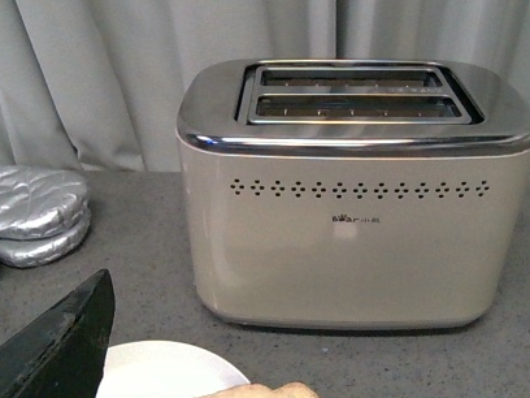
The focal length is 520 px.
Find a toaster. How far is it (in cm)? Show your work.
Location: (356, 186)
Endpoints: (185, 194), (522, 194)
Apparent span = 522 − 185 = 337 px
Actual span ≈ 22.6 cm
Depth = focal length × actual span / apparent span = 520 × 22.6 / 337 = 34.9 cm
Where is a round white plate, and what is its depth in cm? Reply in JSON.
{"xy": [146, 372], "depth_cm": 37.7}
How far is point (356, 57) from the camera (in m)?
0.55
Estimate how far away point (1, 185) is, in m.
0.54
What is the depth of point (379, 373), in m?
0.38
